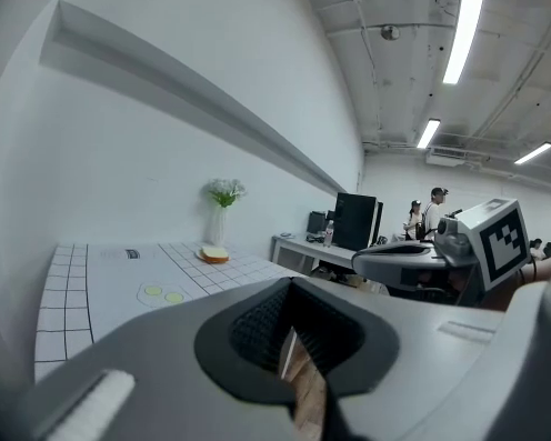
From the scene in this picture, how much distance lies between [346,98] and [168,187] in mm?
2568

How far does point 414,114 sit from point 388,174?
2.118 meters

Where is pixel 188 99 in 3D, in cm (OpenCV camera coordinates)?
(-39.9, -51.6, 58.8)

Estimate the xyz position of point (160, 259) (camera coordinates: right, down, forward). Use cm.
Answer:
(-47.8, 17.0, 64.0)

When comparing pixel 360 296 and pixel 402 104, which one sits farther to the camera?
pixel 402 104

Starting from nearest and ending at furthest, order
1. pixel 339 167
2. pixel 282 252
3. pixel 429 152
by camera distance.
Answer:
1. pixel 282 252
2. pixel 339 167
3. pixel 429 152

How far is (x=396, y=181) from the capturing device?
13.480 ft

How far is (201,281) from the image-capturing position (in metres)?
0.570

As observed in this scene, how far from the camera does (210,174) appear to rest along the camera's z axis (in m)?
0.805

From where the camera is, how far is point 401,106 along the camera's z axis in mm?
2229

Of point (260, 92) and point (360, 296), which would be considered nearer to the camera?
point (360, 296)

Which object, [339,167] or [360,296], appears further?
[339,167]

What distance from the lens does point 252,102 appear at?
2.278 feet

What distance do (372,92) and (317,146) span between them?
2.005m

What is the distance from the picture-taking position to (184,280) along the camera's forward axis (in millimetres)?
547

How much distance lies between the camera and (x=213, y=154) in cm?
79.0

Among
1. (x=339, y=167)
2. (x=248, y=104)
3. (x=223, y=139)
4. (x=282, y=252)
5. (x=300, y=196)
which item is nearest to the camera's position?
(x=248, y=104)

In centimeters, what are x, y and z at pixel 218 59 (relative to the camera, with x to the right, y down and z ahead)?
(-24.8, -62.5, 47.7)

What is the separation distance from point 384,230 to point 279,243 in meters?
4.338

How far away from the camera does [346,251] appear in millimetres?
1316

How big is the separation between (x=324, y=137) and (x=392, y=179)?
3984 mm

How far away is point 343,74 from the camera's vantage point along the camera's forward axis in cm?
172.5

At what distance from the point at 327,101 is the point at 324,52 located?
54.4 cm
